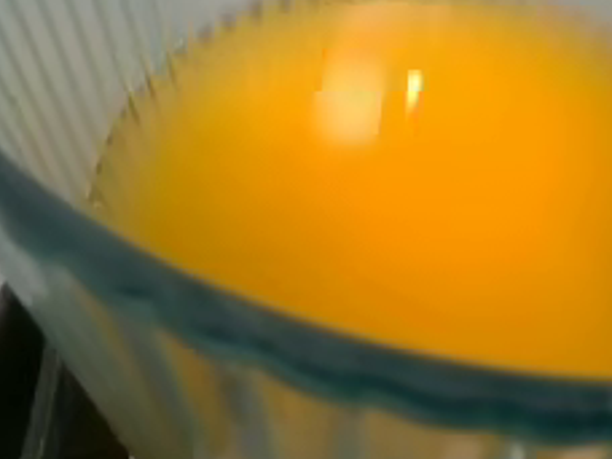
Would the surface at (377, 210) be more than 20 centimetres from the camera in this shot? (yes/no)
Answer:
No
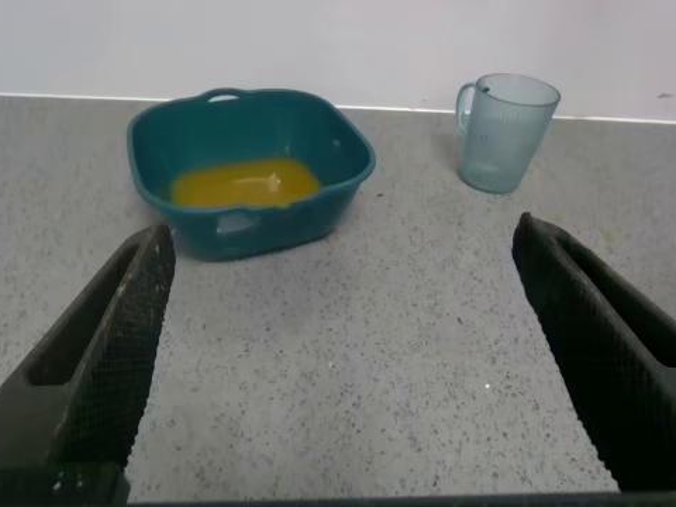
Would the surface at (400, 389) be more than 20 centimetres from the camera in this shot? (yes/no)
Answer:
Yes
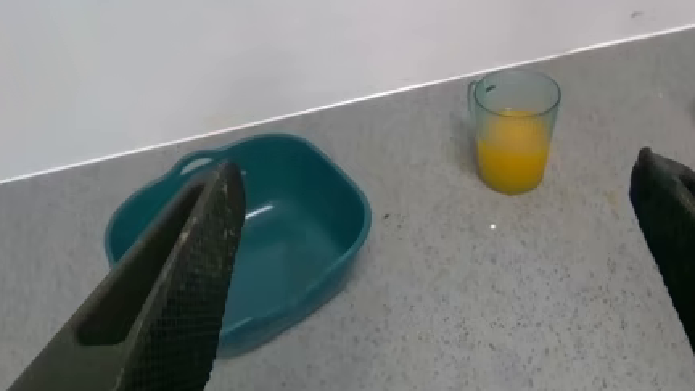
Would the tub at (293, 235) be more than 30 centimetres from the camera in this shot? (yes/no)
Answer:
Yes
